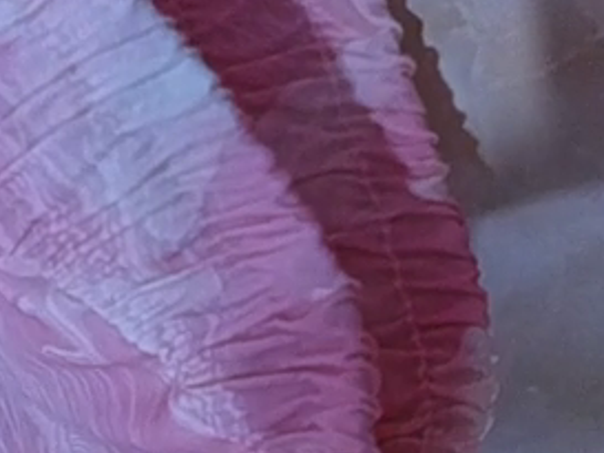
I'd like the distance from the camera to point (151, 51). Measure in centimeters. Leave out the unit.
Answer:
12.0
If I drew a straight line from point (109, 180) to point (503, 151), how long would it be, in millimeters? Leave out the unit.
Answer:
69
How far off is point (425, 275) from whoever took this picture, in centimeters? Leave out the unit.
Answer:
12.3
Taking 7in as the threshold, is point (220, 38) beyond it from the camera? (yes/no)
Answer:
no
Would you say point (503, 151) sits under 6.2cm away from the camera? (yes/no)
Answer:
no
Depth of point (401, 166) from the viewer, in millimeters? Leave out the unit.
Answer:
122
